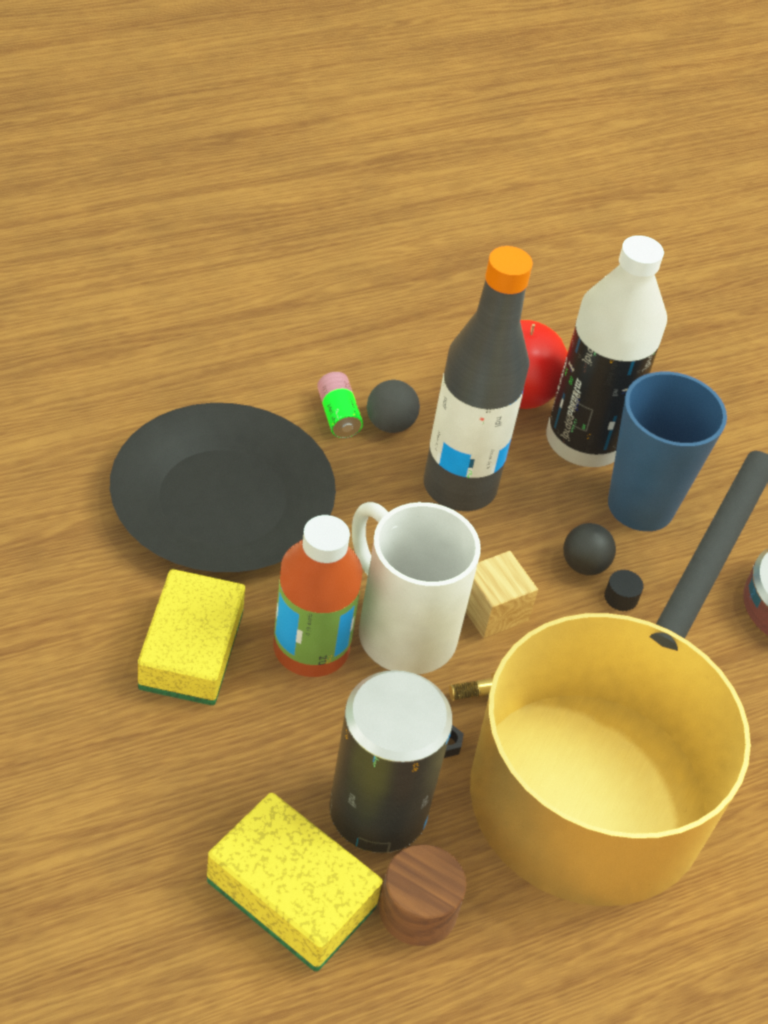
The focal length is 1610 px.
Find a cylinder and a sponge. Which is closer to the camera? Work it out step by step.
Cylinder: at (422, 895), depth ≈ 100.0 cm
Sponge: at (191, 637), depth ≈ 111.4 cm
Comparison: 100.0 < 111.4
Closer: cylinder
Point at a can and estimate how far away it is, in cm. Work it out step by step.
Location: (389, 760)
Opposite edges: (339, 749), (438, 774)
Size in pixels = sqrt((438 - 339)^2 + (774 - 749)^2) = 102 px
True size ≈ 6.3 cm
Depth = focal length * true size / size in pixels = 1610 * 6.3 / 102 = 99.4 cm
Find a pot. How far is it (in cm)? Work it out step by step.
Location: (616, 739)
Opposite edges: (499, 666), (728, 681)
Size in pixels = sqrt((728 - 499)^2 + (681 - 666)^2) = 229 px
True size ≈ 15.3 cm
Depth = focal length * true size / size in pixels = 1610 * 15.3 / 229 = 107.6 cm
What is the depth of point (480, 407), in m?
1.173
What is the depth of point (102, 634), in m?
1.148
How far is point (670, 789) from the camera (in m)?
1.113
